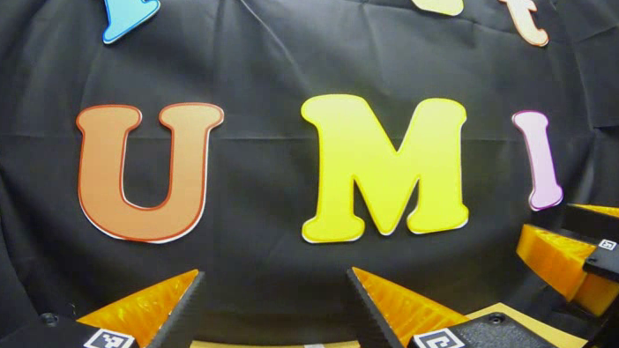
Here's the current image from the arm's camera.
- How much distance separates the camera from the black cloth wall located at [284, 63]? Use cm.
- 48.2 cm
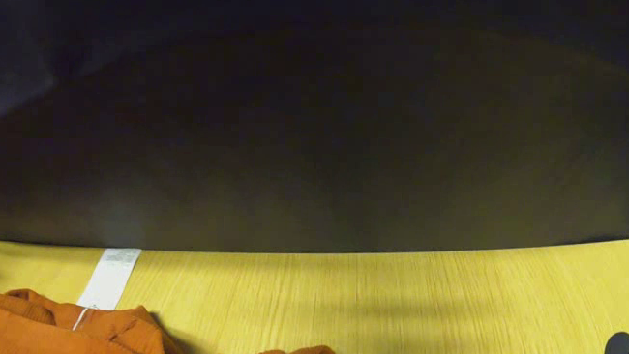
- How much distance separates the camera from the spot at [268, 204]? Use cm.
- 20.5 cm
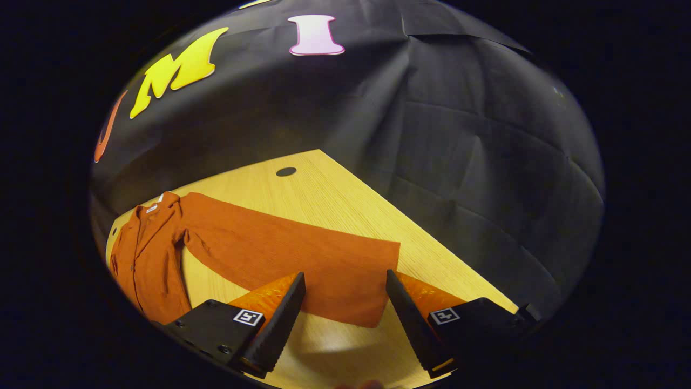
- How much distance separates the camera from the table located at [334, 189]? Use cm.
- 33.1 cm
